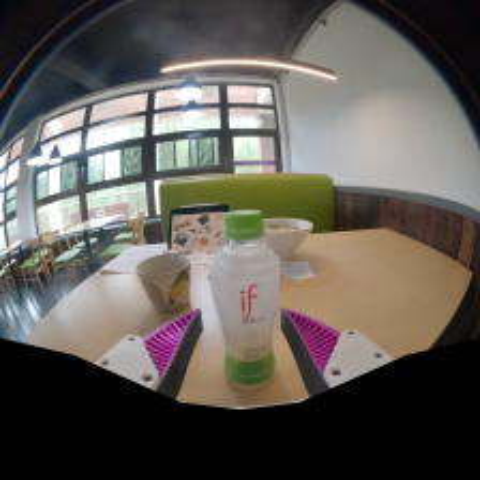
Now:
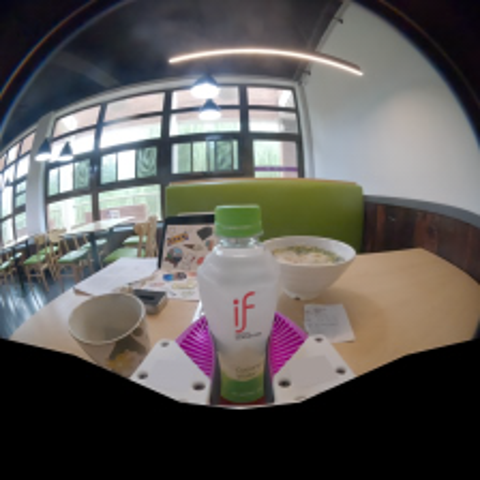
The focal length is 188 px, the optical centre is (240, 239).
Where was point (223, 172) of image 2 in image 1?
[205, 168]
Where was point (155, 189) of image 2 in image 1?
[138, 187]
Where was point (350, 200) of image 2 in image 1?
[322, 190]
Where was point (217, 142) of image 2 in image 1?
[199, 139]
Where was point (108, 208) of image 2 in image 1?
[93, 208]
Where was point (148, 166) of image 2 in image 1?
[134, 164]
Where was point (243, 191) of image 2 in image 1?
[227, 186]
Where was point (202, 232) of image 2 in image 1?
[202, 219]
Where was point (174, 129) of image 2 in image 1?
[156, 128]
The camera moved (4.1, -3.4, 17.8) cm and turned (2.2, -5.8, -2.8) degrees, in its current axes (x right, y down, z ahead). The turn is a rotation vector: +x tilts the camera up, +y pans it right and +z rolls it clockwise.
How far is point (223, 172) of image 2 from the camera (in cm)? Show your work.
In image 1: (205, 168)
Lens distortion: too large to triangulate
Estimated depth: about 288.6 cm
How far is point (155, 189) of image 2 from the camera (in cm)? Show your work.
In image 1: (138, 187)
Lens distortion: too large to triangulate
Estimated depth: about 282.3 cm
